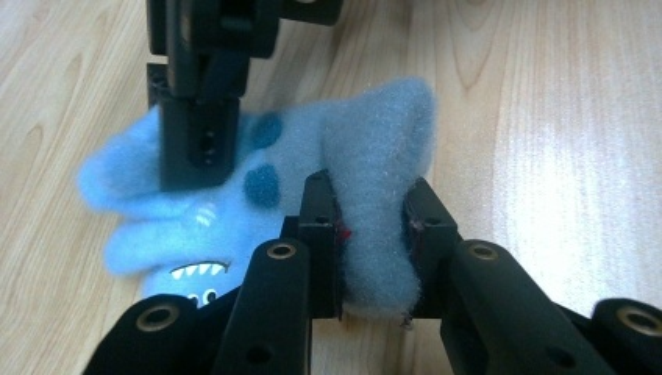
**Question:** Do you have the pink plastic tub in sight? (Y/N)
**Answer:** N

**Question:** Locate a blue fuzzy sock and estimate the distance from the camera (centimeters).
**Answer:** (x=258, y=194), 10 centimeters

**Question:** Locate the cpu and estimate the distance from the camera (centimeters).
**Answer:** not in frame

